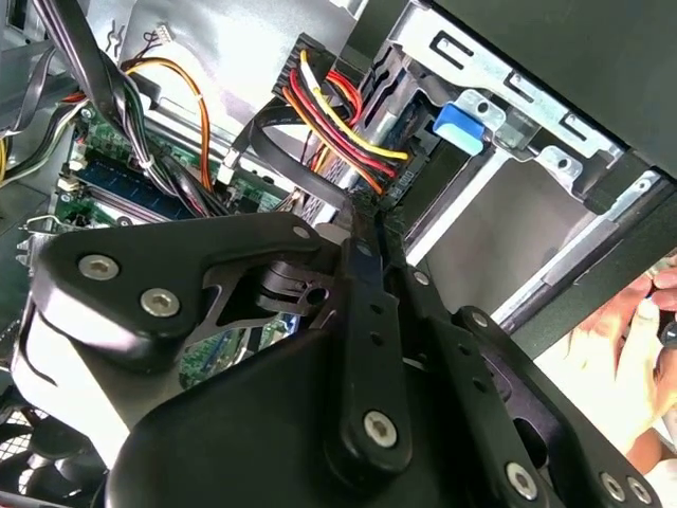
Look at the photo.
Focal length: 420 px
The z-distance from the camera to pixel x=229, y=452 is 5.7 centimeters.
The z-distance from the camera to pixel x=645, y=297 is 34.0 centimeters.
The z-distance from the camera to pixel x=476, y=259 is 23.5 centimeters.
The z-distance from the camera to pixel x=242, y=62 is 27.2 centimeters.
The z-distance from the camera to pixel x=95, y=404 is 6.5 centimeters.
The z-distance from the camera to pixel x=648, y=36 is 10.8 centimeters.
